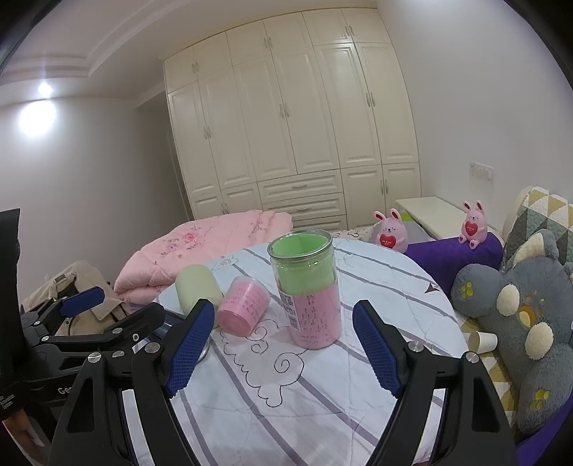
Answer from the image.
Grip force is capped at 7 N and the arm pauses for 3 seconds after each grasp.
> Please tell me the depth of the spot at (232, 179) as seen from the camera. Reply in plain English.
2.09 m, roughly.
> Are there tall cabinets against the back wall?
Yes, there are.
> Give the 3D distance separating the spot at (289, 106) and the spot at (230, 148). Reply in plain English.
Roughly 0.69 m in a straight line.
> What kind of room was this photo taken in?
It looks like a bedroom, with a bed and a wall of wardrobes.
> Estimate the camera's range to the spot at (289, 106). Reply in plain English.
The depth is 1.72 m.
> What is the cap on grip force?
7 N
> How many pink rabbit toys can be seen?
There are two pink rabbit toys.
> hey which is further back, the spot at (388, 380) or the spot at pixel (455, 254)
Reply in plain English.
The spot at pixel (455, 254) sits farther back.
